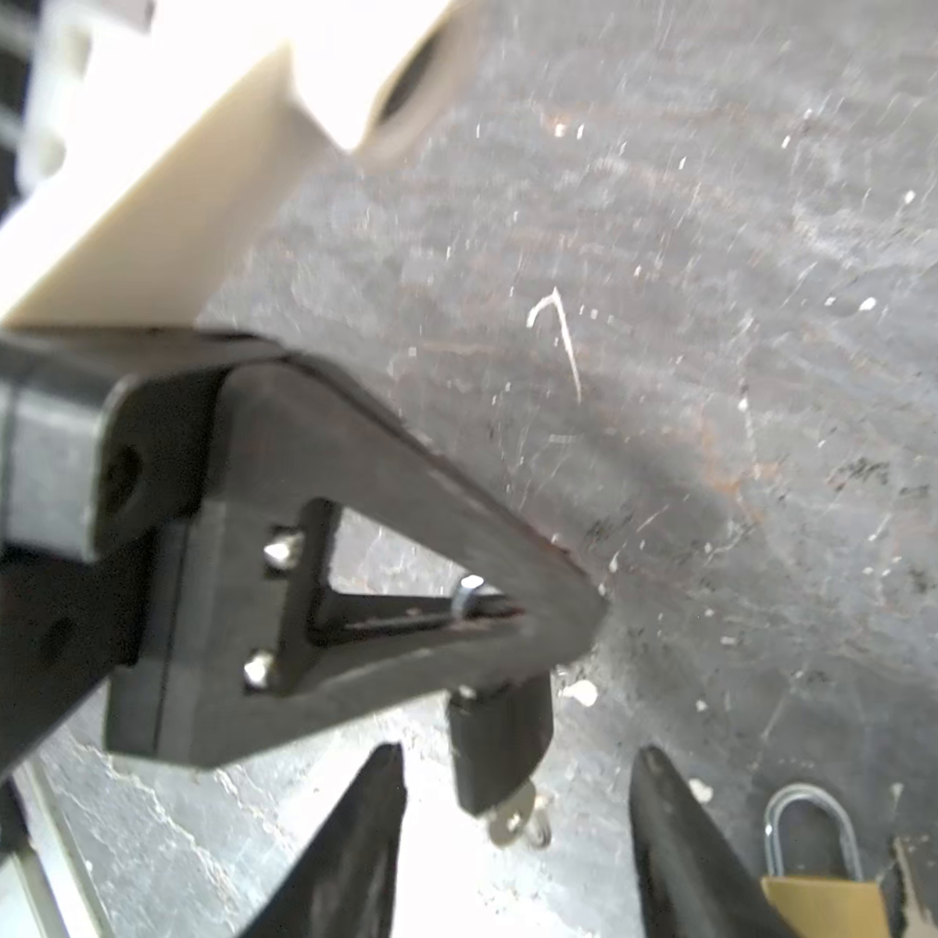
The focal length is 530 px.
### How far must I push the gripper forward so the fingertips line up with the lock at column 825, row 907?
About 26 millimetres

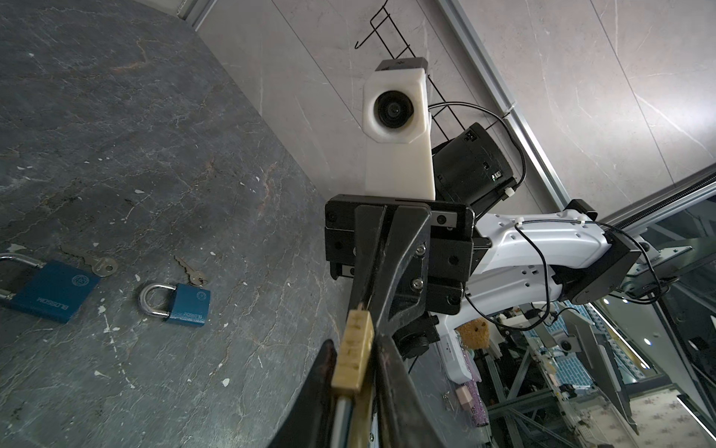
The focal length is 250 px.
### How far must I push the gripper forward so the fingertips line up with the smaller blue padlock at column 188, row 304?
About 135 millimetres

